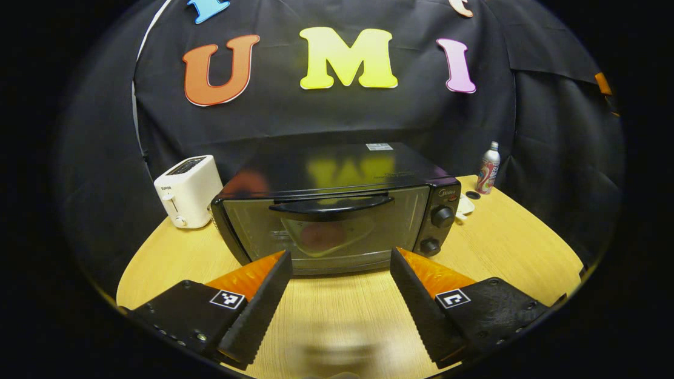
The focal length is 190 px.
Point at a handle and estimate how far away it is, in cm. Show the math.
Location: (350, 204)
Edges: (272, 210), (388, 202)
Apparent size = sqrt((388 - 272)**2 + (210 - 202)**2) = 116 px
Real size ~ 12.0 cm
Distance from the camera = focal length * real size / apparent size = 190 * 12.0 / 116 = 19.7 cm
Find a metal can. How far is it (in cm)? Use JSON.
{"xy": [490, 160], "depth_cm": 42.5}
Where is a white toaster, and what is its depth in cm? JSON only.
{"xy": [189, 185], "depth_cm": 31.8}
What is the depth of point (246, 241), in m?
0.213
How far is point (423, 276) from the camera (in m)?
0.095
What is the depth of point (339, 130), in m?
0.575
